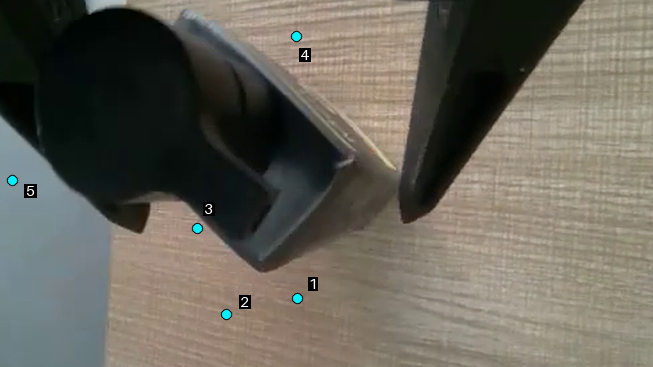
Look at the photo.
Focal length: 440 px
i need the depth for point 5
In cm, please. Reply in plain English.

Seen from the camera, point 5 lies at a depth of 135.0 cm.

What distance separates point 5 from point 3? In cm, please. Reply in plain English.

The distance from point 5 to point 3 is 146.8 cm.

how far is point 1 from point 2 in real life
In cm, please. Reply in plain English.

The direct distance between point 2 and point 1 works out to 4.1 cm.

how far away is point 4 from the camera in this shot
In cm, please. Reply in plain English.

Point 4 has a depth from the camera of 20.3 cm.

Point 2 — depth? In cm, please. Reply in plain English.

Point 2 has a depth from the camera of 21.6 cm.

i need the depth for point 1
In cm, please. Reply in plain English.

The estimated depth of point 1 from the camera is 20.3 cm.

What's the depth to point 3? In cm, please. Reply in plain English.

The image puts point 3 at a depth of 22.3 cm.

